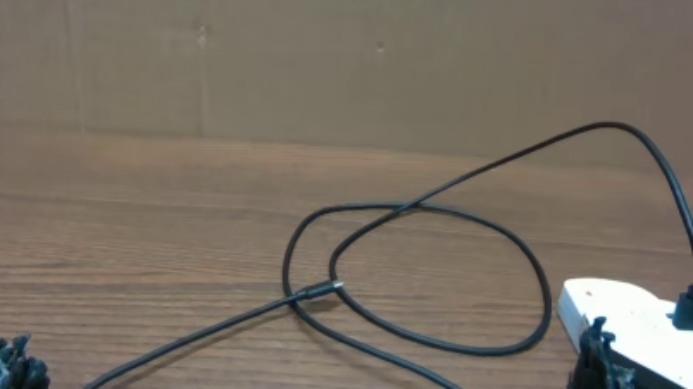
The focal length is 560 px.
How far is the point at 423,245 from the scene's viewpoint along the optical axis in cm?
46.9

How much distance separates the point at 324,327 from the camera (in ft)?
1.206

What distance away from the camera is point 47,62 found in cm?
60.2

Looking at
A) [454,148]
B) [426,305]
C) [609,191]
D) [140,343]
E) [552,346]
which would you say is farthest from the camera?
[454,148]

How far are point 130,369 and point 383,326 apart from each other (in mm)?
161

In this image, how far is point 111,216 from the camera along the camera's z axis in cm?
47.2

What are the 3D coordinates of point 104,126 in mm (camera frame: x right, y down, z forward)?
(-286, -80, 635)

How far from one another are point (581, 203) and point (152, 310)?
40.3cm

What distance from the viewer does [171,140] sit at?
61.8cm

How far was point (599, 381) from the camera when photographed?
0.091 metres

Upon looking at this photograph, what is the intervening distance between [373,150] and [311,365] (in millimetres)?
330

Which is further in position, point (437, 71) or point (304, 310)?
point (437, 71)

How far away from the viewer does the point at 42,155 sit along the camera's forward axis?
1.855 feet

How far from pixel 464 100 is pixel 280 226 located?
0.263 metres

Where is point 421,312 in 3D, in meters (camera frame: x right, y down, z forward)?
(0.050, 0.081, 0.394)

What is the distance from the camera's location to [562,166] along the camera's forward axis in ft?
2.075

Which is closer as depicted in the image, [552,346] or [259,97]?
[552,346]

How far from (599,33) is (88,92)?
0.554 metres

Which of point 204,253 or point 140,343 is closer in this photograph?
point 140,343

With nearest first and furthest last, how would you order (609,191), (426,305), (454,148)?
(426,305) → (609,191) → (454,148)

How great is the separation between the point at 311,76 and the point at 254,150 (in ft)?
0.335

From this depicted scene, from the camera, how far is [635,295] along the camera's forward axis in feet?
1.216

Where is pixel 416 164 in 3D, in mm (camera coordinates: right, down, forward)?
(73, -33, 605)
